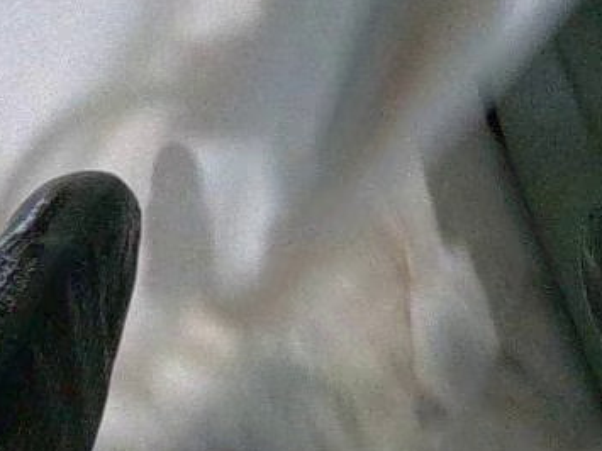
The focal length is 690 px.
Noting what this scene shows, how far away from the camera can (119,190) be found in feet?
0.33

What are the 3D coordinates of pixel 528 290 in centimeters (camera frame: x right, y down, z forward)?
(33.3, 9.6, 100.2)

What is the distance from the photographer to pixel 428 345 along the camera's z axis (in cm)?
89.1

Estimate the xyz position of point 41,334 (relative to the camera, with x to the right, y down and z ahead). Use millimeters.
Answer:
(-25, 10, 67)

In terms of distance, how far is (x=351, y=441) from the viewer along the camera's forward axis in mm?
802

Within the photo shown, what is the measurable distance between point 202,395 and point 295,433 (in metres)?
0.12

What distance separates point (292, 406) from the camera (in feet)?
2.58

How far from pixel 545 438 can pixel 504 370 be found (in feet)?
0.33

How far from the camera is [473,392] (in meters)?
0.89

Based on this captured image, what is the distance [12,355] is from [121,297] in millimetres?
25

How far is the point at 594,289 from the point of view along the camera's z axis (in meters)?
0.10

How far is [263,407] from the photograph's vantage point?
770 mm

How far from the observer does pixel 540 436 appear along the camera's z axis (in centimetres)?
90.7

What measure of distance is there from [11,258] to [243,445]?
2.320ft

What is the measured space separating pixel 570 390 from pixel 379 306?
1.022ft

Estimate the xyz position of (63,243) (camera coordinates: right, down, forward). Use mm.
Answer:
(-27, 2, 78)

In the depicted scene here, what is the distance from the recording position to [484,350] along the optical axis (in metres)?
0.92

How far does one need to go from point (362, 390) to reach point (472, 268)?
0.854 ft
